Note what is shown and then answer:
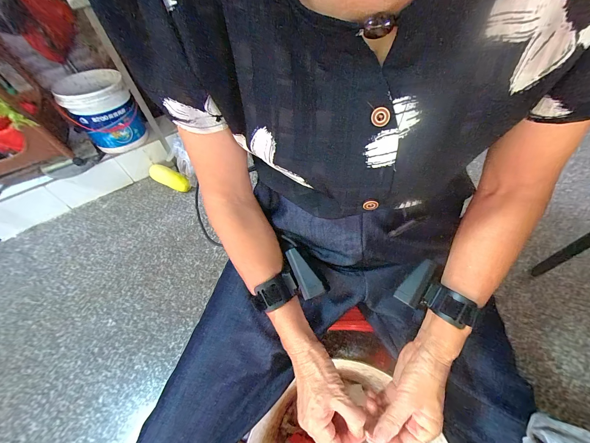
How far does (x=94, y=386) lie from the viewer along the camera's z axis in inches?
28.07

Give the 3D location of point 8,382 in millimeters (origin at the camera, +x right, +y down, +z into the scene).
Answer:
(-821, 462, 716)

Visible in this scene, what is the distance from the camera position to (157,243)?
0.979 meters

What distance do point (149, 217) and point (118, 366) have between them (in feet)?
1.811

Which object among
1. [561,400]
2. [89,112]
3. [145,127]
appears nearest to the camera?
[561,400]

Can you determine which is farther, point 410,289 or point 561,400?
point 561,400

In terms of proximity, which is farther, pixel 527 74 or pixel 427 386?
pixel 427 386

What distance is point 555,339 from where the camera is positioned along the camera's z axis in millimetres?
705

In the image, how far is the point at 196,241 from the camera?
98.8 cm

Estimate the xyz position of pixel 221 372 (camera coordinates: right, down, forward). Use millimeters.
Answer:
(-93, 190, 314)

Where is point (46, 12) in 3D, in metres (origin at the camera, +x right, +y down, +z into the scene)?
(-0.804, -0.678, 0.809)

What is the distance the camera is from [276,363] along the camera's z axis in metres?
0.342

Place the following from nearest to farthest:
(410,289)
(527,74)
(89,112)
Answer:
(527,74) → (410,289) → (89,112)

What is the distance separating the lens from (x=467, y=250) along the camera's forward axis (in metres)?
0.307

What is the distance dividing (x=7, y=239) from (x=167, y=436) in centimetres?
113.8

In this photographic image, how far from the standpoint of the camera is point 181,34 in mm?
172

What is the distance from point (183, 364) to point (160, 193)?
96.4cm

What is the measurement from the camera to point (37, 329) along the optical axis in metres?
0.797

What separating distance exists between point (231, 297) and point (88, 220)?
1044mm

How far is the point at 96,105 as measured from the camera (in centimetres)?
87.1

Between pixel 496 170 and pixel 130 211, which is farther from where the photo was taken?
pixel 130 211

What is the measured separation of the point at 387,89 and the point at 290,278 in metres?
0.238

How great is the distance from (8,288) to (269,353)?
1.103 metres
